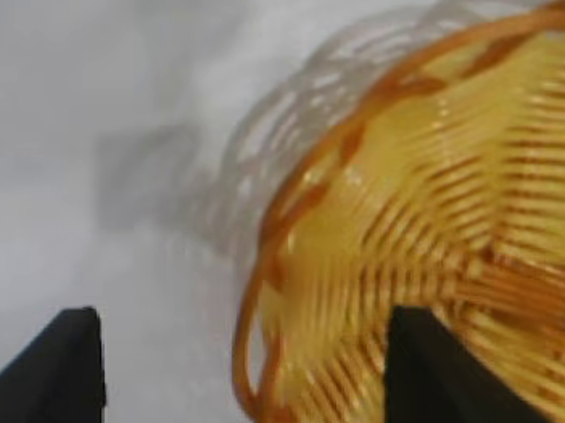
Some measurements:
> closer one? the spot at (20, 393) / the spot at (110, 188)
spot at (20, 393)
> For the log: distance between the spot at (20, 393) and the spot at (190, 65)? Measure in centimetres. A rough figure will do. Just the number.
8
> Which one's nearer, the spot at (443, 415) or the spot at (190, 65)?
spot at (443, 415)
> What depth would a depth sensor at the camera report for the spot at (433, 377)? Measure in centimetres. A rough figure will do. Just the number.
10
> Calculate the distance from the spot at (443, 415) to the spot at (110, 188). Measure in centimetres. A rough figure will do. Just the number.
8
